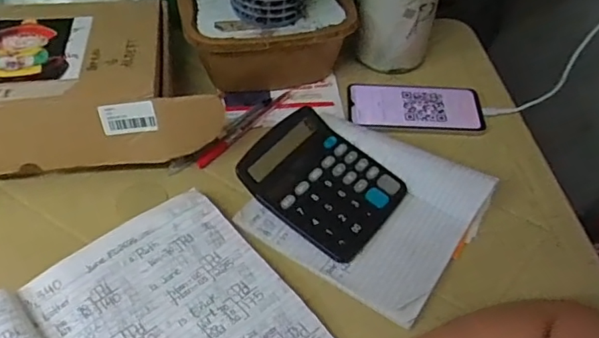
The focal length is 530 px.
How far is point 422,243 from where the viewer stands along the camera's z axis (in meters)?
0.511

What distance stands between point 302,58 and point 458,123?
19.8 centimetres

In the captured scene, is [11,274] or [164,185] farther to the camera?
[164,185]

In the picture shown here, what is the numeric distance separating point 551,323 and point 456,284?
111 millimetres

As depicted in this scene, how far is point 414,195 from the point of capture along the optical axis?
543mm

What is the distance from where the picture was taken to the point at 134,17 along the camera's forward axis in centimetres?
61.4

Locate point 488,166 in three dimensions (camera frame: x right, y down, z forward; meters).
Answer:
(0.220, -0.003, 0.609)

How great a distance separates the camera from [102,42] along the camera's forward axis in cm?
57.3

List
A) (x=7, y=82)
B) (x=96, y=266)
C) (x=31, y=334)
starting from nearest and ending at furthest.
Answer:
(x=31, y=334) → (x=96, y=266) → (x=7, y=82)

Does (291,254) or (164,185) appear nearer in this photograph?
(291,254)

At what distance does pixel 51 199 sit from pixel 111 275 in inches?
5.09

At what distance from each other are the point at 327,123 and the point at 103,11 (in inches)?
11.35

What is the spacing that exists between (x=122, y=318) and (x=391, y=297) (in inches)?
9.13

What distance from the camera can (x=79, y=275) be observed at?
46.7 centimetres

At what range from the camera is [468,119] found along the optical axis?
61.5cm

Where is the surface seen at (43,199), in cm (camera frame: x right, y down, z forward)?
(-25.6, 3.1, 54.3)

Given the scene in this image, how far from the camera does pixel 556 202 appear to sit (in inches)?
21.67

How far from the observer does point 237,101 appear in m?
0.651

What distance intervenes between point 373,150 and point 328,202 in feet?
0.273

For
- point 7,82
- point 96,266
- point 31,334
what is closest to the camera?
point 31,334

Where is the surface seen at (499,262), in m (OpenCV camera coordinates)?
(0.194, 0.091, 0.506)

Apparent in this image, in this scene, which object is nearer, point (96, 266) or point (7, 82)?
point (96, 266)

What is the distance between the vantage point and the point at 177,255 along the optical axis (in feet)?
1.590
